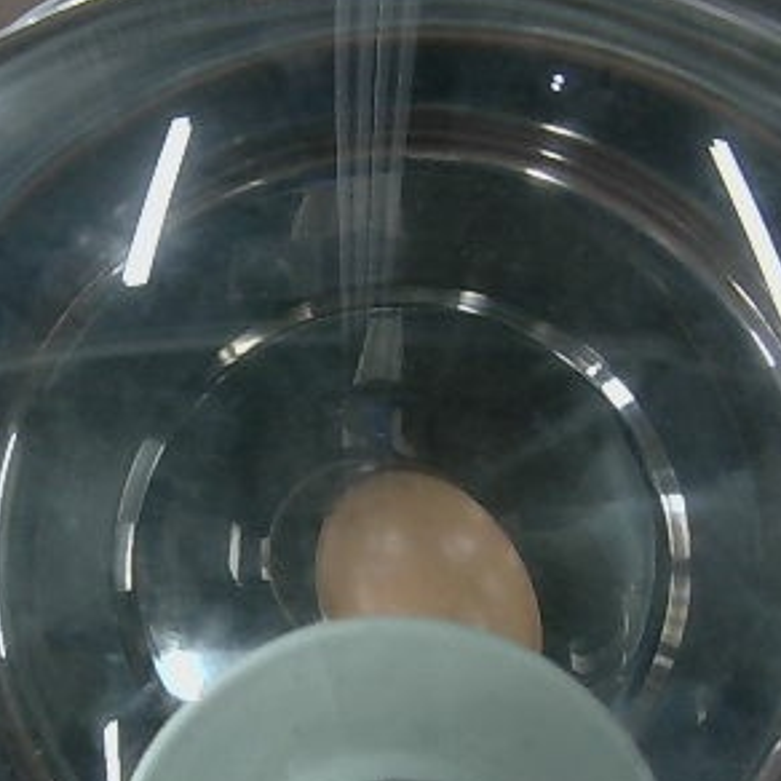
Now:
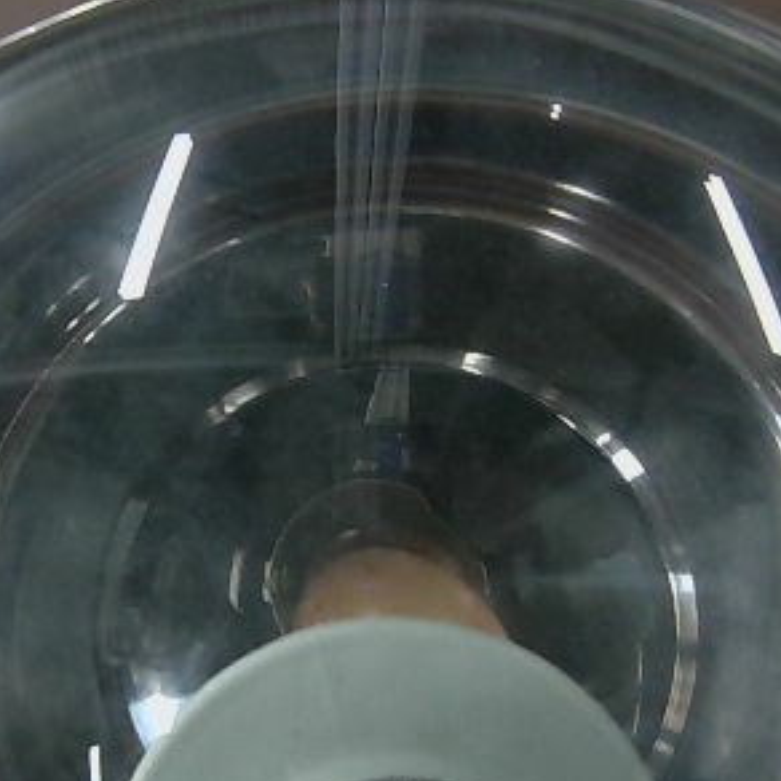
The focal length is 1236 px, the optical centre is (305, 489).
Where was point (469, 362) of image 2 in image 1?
[465, 301]
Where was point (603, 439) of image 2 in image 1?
[594, 371]
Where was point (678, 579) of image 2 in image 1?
[677, 504]
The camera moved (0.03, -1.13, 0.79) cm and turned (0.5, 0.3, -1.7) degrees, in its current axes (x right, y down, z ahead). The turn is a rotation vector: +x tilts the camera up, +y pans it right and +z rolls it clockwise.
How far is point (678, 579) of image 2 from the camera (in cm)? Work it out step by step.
In image 1: (677, 504)
Lens distortion: small
Corrected for the turn = (677, 504) rotated by (-0.5, -0.3, 1.7) degrees = (669, 526)
Parallax in y = 526 − 579 = -53 px
Pixels from centre = 526 − 489 = 37 px
Depth = (focal length × move down − pixels from centre × move ahead) / parallax = (1236 × (-1.13) − 37 × 0.79) / (-53) = (-1396.68 − 29.23) / (-53) = -1425.91 / (-53) = 26.9 cm
